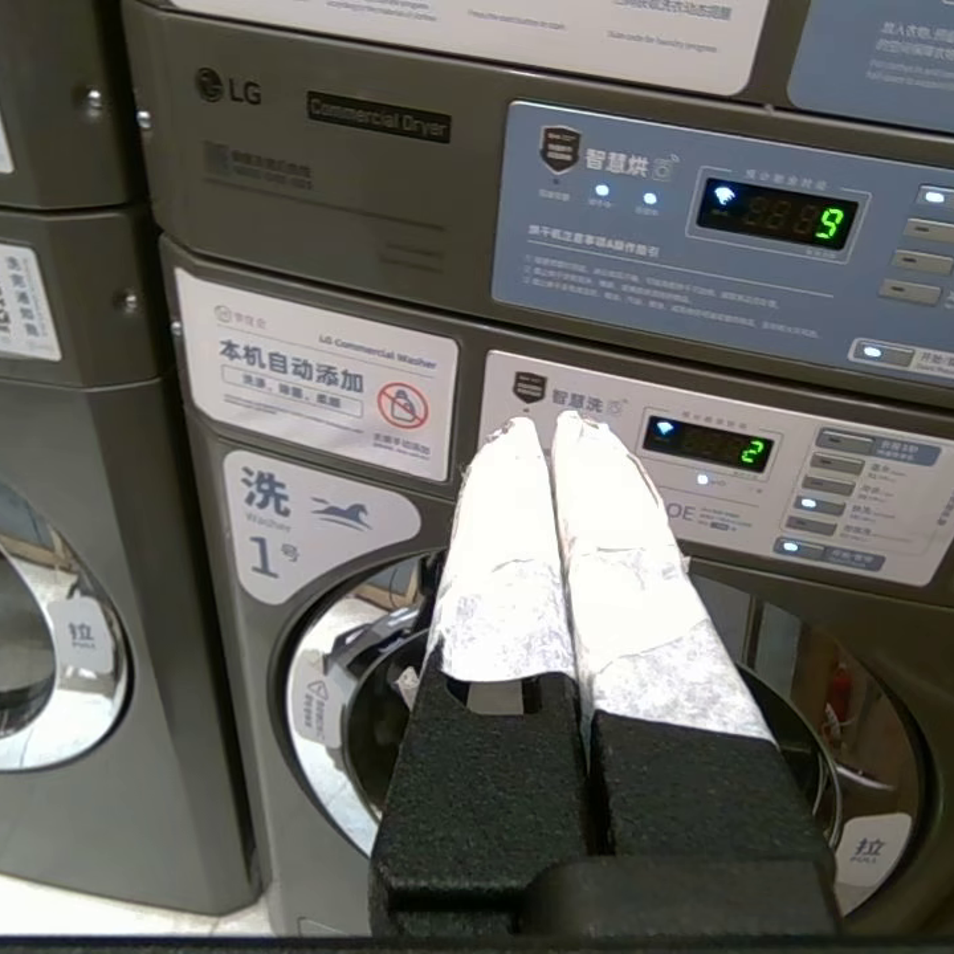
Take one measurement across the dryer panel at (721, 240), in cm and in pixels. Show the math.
Actual span ≈ 13.1 cm
Opposite edges: (701, 368), (743, 103)
Span in pixels = sqrt((743 - 701)^2 + (368 - 103)^2) = 268 px
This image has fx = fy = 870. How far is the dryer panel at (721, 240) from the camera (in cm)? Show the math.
Depth = focal length * actual span / span in pixels = 870 * 13.1 / 268 = 42.5 cm
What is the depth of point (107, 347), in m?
0.612
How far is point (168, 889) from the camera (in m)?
1.094
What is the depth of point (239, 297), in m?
0.521
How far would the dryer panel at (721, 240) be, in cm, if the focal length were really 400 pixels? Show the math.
Depth = focal length * actual span / span in pixels = 400 * 13.1 / 268 = 19.6 cm
